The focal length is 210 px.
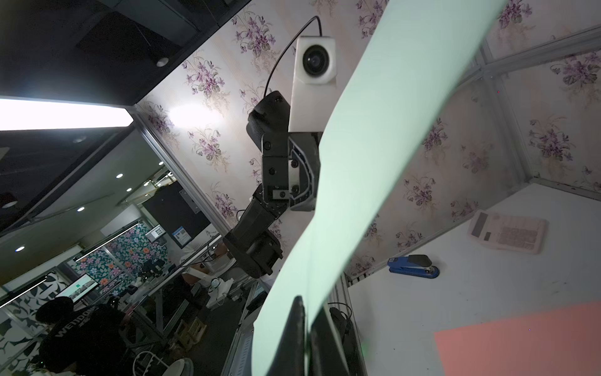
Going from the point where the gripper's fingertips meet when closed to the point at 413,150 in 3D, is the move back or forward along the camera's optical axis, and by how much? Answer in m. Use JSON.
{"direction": "back", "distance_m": 0.050}

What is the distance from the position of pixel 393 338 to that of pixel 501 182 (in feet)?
2.159

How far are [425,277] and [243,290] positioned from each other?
1046 mm

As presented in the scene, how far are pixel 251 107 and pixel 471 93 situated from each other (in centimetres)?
73.7

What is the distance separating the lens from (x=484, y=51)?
633mm

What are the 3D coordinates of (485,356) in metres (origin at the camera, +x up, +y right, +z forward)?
(-0.321, 0.370, 0.428)

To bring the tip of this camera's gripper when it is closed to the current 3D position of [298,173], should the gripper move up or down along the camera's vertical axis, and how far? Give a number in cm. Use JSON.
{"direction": "up", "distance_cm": 6.2}

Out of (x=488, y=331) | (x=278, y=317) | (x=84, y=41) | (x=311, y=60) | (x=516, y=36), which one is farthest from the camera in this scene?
(x=84, y=41)

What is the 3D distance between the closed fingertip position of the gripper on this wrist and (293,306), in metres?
0.021

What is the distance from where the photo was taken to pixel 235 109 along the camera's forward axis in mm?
725

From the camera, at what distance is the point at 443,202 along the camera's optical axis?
80.0 cm

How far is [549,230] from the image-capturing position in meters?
0.542

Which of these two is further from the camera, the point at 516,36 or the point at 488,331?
the point at 516,36

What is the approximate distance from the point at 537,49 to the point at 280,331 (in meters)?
0.802

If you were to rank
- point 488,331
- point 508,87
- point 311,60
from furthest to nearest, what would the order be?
point 508,87 → point 488,331 → point 311,60

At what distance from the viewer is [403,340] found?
0.539 meters

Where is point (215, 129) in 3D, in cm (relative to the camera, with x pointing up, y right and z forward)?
(18.6, -30.8, 74.4)

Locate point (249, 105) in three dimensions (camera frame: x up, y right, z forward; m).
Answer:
(0.259, -0.181, 0.722)

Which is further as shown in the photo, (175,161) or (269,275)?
(175,161)

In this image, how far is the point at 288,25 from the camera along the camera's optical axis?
0.658 metres

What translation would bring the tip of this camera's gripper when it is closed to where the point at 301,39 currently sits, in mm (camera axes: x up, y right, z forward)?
(165, -1, 80)

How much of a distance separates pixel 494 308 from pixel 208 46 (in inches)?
40.06

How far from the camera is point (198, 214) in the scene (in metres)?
0.935

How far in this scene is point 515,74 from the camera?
0.609 metres

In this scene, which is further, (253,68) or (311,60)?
(253,68)

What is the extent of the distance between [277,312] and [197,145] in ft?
2.575

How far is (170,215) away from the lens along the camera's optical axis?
2.836 ft
